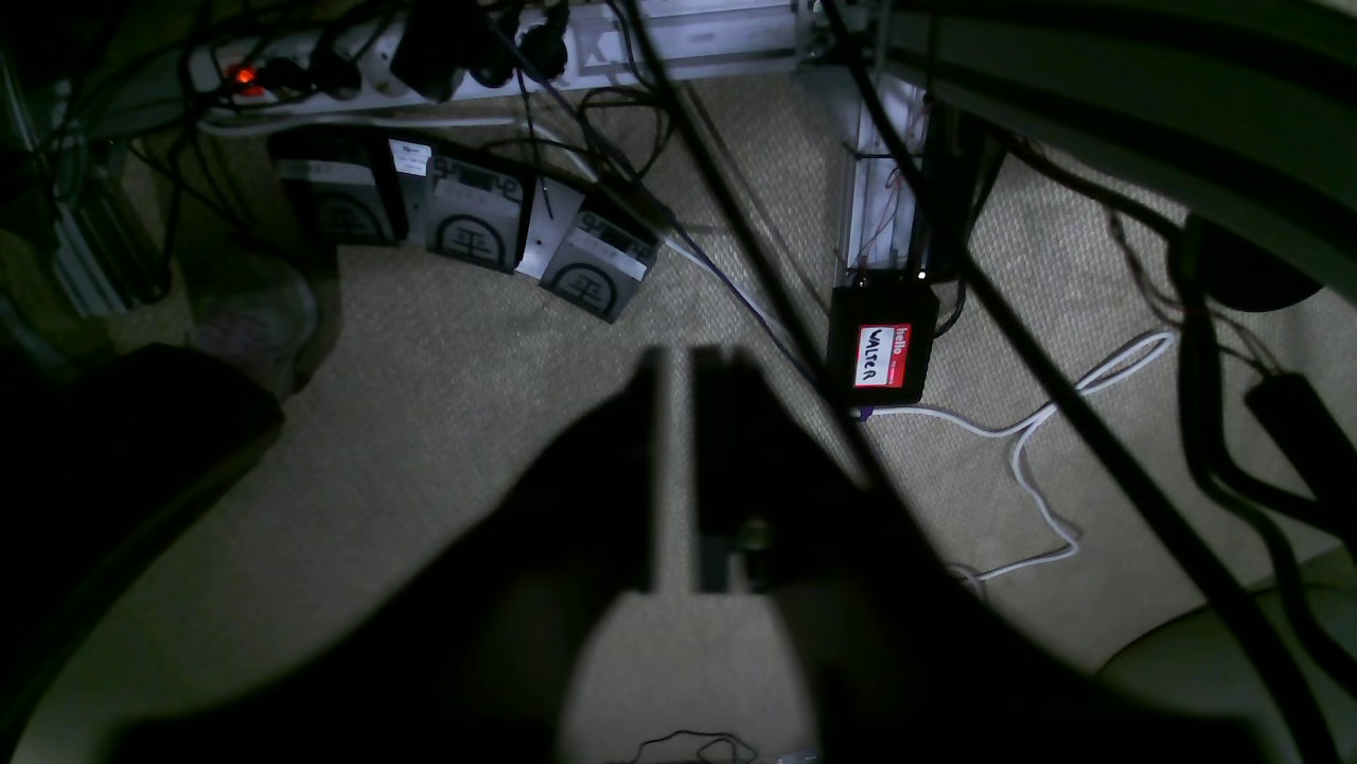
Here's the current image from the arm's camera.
distance the black box at (884, 342) to the power strip at (377, 75) (cm): 49.2
the black box breadth (cm): 10.2
farthest of the black box and the power strip: black box
